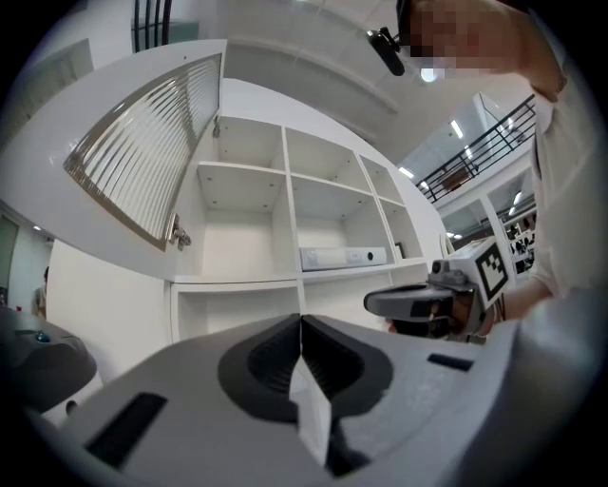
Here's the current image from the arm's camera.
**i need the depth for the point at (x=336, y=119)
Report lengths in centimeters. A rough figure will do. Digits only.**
392

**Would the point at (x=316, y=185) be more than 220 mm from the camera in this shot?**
Yes.

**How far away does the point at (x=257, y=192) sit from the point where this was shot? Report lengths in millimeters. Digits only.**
483

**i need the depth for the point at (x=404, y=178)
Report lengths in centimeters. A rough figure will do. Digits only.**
162

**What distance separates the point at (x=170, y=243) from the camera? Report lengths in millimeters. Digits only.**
217

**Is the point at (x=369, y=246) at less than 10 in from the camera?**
No.

